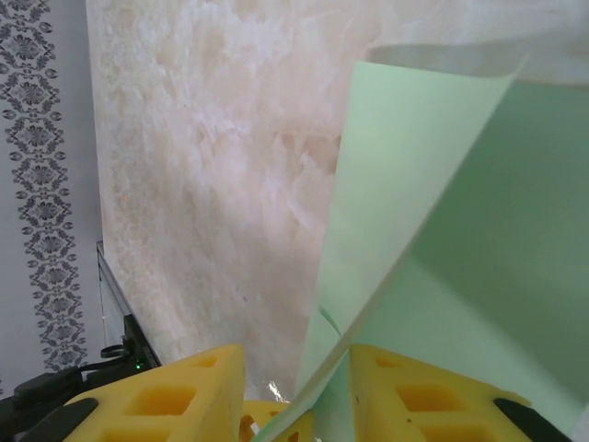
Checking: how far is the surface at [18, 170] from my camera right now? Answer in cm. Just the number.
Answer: 51.8
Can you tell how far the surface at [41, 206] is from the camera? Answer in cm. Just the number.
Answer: 55.1
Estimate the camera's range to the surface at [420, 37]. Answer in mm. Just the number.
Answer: 107
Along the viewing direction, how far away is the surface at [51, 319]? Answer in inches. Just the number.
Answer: 24.8
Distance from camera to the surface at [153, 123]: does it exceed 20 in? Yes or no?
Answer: no
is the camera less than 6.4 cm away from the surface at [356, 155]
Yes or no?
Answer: no
